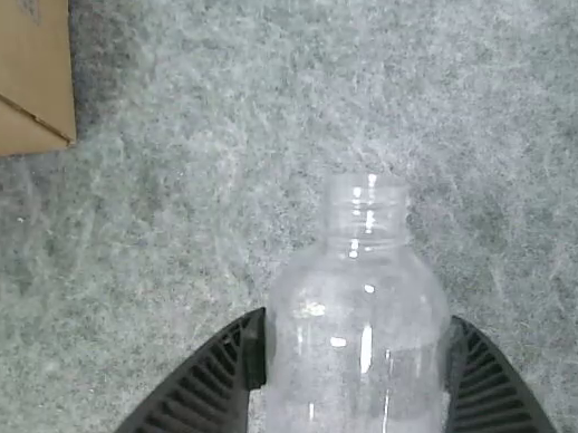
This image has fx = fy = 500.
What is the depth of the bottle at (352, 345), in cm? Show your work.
Real span ≈ 4.6 cm
Endpoints: (267, 343), (440, 348)
Span in pixels = sqrt((440 - 267)^2 + (348 - 343)^2) = 173 px
Depth = focal length * real span / span in pixels = 500 * 4.6 / 173 = 13.3 cm
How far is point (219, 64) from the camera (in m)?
0.186
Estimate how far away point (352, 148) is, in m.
0.182
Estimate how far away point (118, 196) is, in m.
0.181
